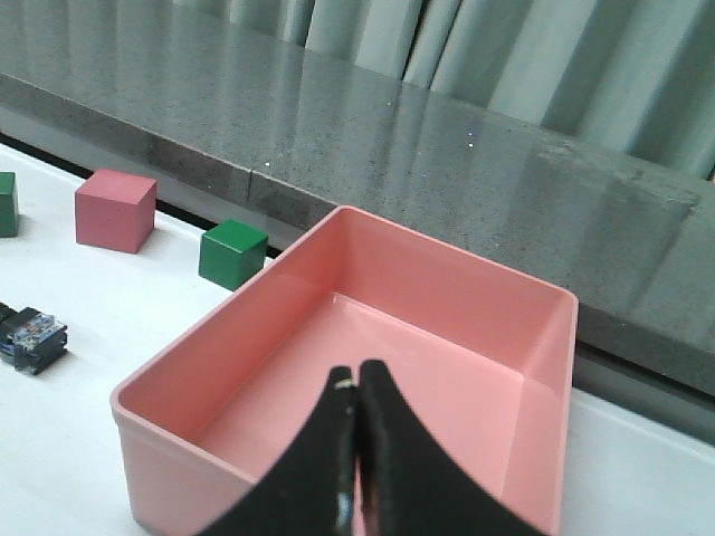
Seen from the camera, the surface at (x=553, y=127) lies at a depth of 109.1 cm.
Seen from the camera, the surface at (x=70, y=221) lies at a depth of 59.8 cm.
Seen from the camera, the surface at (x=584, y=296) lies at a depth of 51.8 cm.
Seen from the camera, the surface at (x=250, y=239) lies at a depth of 55.5 cm.
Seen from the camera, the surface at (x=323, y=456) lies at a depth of 7.9 cm.
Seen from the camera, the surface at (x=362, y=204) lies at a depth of 57.3 cm.
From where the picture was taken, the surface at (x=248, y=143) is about 64.1 cm away.
